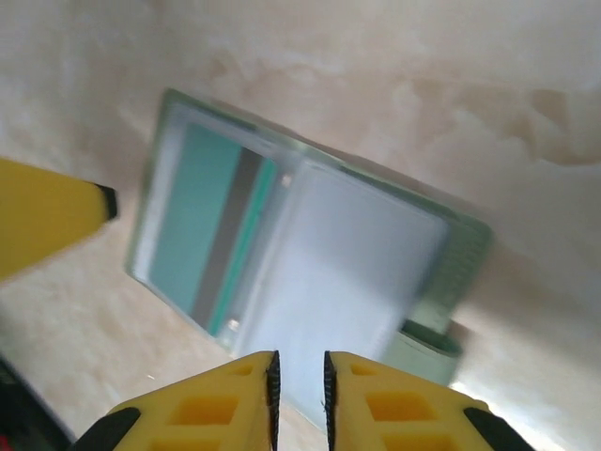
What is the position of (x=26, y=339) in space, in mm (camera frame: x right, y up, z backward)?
(-209, -84, -279)

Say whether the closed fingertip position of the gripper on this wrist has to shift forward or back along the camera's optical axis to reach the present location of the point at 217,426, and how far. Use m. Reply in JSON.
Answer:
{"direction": "back", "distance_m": 0.034}

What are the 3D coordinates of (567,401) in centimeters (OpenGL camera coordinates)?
(8.4, -5.4, -11.5)

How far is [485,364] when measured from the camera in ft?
0.41

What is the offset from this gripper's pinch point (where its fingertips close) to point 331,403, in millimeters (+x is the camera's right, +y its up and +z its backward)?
(7, -4, 9)

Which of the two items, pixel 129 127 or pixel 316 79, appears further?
pixel 129 127

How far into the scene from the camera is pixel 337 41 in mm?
141

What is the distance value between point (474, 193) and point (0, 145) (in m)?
0.32

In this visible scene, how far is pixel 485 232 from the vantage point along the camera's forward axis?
0.400 ft

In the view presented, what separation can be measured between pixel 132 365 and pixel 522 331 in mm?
205

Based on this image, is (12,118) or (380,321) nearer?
(380,321)

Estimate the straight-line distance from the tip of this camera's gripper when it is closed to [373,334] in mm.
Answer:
51

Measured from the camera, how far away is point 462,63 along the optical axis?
0.12 metres

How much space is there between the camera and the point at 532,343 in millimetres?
118

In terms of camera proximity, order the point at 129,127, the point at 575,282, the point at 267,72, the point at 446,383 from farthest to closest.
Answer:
the point at 129,127, the point at 267,72, the point at 446,383, the point at 575,282

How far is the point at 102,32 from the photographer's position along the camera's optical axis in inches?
8.15

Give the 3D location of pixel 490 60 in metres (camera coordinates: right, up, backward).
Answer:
(0.061, 0.054, -0.117)

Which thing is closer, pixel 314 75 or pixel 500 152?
pixel 500 152

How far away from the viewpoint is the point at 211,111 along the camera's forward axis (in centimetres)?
17.3

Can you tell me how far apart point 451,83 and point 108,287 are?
0.700 ft

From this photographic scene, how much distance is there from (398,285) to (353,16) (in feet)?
0.33

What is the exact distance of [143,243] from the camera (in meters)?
0.19

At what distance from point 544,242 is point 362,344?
0.07 metres

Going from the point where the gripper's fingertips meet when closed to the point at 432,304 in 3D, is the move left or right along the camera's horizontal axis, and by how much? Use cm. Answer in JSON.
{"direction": "right", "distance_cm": 4.7}

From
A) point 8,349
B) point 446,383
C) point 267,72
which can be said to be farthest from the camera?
point 8,349

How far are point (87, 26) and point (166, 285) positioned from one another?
0.16m

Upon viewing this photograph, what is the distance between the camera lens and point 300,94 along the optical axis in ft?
0.49
